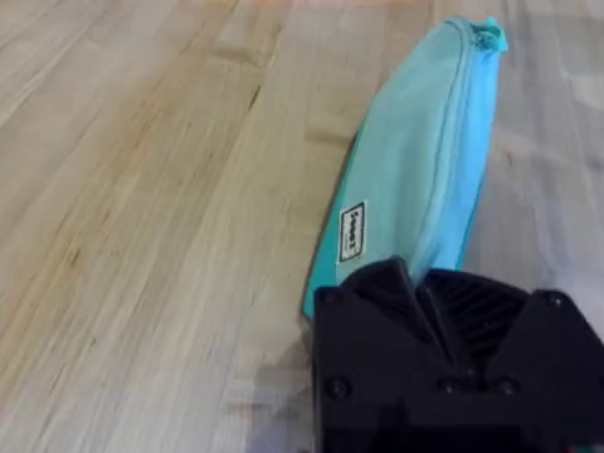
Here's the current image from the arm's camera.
If you measured from the camera, would the bag at (420, 189) or the table at (98, 215) be closer?
Options: the bag | the table
the bag
depth from camera for the surface at (208, 225)
Options: 0.278 m | 0.198 m
0.278 m
For the surface at (160, 117) and the surface at (512, 118), which is farther from the camera?
Options: the surface at (160, 117) | the surface at (512, 118)
the surface at (512, 118)
